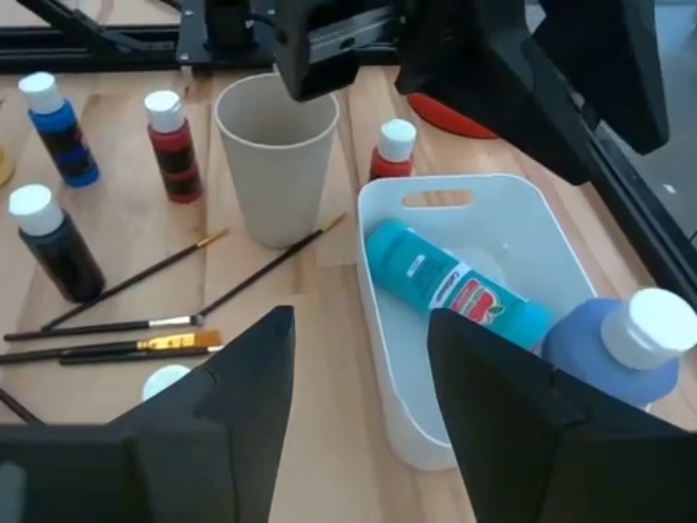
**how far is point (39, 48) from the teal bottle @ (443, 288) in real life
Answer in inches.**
21.3 in

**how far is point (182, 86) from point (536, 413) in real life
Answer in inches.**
22.3 in

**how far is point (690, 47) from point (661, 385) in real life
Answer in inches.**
121.2 in

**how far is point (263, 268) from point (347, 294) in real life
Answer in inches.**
2.9 in

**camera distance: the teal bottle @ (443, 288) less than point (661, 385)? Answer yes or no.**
no

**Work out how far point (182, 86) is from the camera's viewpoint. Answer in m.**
0.537 m

